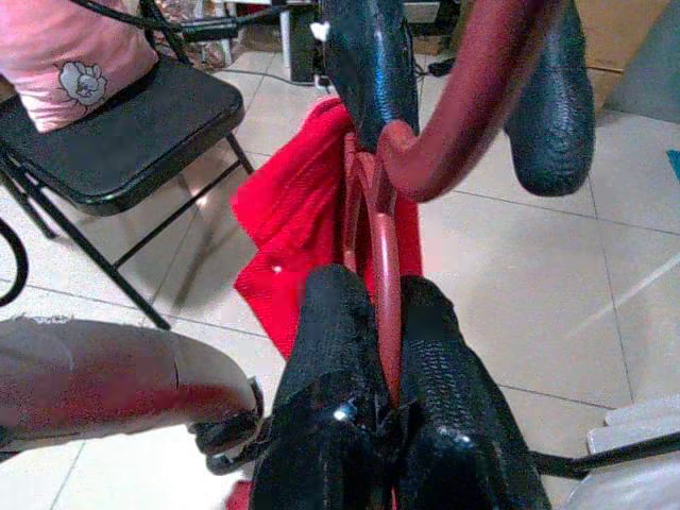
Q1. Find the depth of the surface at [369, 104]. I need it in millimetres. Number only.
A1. 90

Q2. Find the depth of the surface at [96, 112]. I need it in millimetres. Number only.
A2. 812

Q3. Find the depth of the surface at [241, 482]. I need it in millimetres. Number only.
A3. 782

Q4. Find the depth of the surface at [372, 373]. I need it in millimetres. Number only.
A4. 63

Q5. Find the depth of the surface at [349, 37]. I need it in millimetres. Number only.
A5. 95

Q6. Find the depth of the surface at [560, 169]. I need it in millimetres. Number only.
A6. 79

